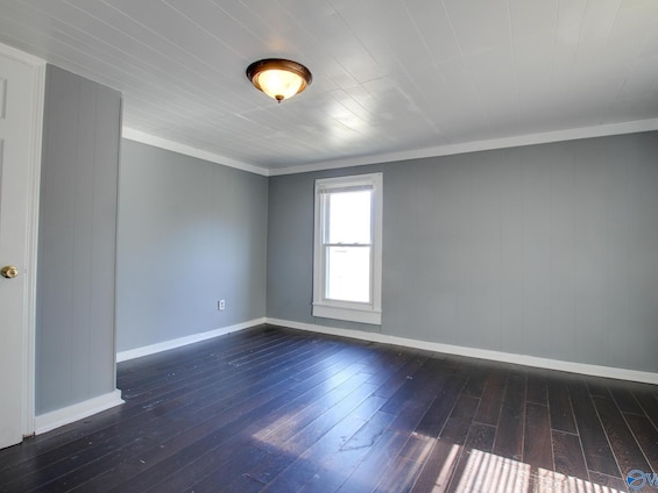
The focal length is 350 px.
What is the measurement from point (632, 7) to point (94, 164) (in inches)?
131

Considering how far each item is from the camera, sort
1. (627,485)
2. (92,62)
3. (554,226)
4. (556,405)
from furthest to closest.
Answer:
1. (554,226)
2. (556,405)
3. (92,62)
4. (627,485)

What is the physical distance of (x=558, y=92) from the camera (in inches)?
105

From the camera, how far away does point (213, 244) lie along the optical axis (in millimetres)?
4514

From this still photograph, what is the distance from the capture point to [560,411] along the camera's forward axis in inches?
104

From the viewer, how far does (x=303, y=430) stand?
89.5 inches

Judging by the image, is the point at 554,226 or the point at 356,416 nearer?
the point at 356,416

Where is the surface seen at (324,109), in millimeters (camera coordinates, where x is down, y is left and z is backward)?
(-1181, 41, -3041)

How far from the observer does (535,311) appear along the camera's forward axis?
11.9 ft

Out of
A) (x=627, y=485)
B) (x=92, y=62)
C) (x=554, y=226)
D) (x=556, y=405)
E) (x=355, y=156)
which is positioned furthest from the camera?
(x=355, y=156)

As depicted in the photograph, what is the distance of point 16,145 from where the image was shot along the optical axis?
2119 millimetres

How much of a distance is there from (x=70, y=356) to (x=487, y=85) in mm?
3498

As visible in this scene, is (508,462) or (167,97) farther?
(167,97)

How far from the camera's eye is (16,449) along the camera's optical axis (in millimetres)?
2012

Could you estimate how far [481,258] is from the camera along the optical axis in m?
3.91

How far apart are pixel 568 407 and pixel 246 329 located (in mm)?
3732

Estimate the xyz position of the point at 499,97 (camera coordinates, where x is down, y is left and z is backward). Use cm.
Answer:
(-117, -132, -276)

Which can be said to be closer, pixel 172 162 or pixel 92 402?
pixel 92 402

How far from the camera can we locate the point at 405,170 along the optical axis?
4.38 meters

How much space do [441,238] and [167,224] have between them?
10.4 feet

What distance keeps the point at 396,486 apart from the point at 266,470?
676 millimetres

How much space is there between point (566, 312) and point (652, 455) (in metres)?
1.61

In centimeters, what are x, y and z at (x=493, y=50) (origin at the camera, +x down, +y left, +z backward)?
(-117, -98, -212)
